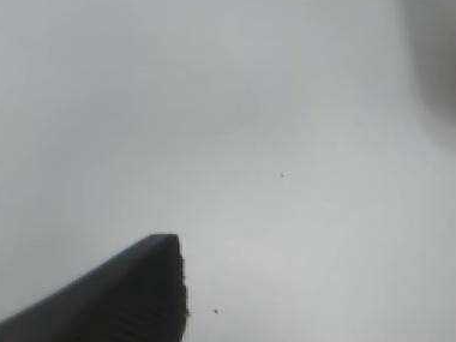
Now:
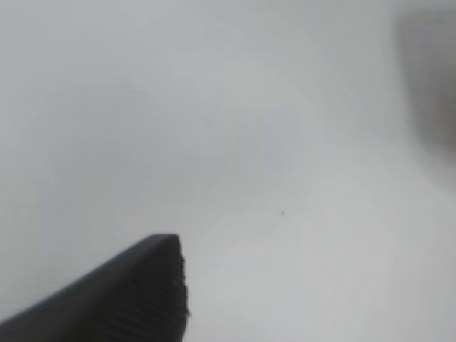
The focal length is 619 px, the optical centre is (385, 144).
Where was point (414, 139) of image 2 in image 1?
[418, 99]
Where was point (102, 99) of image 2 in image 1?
[93, 53]
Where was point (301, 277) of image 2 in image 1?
[301, 242]
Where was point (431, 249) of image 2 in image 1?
[433, 213]
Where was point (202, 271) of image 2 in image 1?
[199, 235]
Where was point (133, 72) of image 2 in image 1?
[125, 25]
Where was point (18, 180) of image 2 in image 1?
[8, 139]
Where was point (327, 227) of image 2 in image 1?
[327, 190]
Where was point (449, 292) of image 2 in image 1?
[451, 258]
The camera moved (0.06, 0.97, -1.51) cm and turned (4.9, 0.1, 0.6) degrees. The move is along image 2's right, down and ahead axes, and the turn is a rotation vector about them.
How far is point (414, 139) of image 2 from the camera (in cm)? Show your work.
Match in image 1: (418, 99)
Lens distortion: small
Corrected for the turn = (418, 99) rotated by (-4.9, -0.1, -0.6) degrees = (417, 152)
Shift in y = 152 - 139 = 13 px
Pixels from centre = 152 - 144 = 8 px
Depth = (focal length × move down - pixels from centre × move ahead) / shift = (619 × 0.97 - 8 × (-1.51)) / 13 = (600.43 - (-12.08)) / 13 = 612.51 / 13 = 47.1 cm
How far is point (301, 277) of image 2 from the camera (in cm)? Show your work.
Match in image 1: (301, 242)
Lens distortion: small
Corrected for the turn = (301, 242) rotated by (-4.9, -0.1, -0.6) degrees = (300, 298)
Shift in y = 298 - 277 = 21 px
Pixels from centre = 298 - 144 = 154 px
Depth = (focal length × move down - pixels from centre × move ahead) / shift = (619 × 0.97 - 154 × (-1.51)) / 21 = (600.43 - (-232.54)) / 21 = 832.97 / 21 = 39.7 cm
